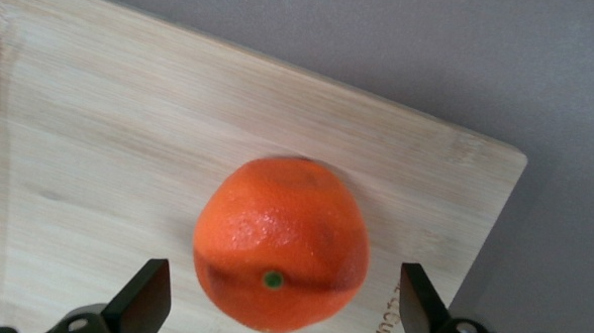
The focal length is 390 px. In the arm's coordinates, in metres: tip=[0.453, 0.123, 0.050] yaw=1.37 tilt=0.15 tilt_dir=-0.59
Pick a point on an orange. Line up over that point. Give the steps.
Orange: at (281, 245)
Where the gripper would land: (285, 284)
Error right in the picture ≈ 0.000 m
Error up in the picture ≈ 0.024 m
Picture right, in the arm's axes = (cos(yaw), sin(yaw)) = (cos(1.37), sin(1.37)) = (0.199, 0.980)
Picture up, in the arm's axes = (-sin(yaw), cos(yaw)) = (-0.980, 0.199)
Move = error right × picture right + error up × picture up = 0.000 × (0.199, 0.980) + 0.024 × (-0.980, 0.199) = (-0.024, 0.005) m
Target = tip + move = (0.453, 0.123) + (-0.024, 0.005) = (0.429, 0.128) m
Distance to move = √((-0.024)² + 0.005²) = 0.025 m
Lined up already (within 0.02 m)? 0.025 ≥ 0.02, so no
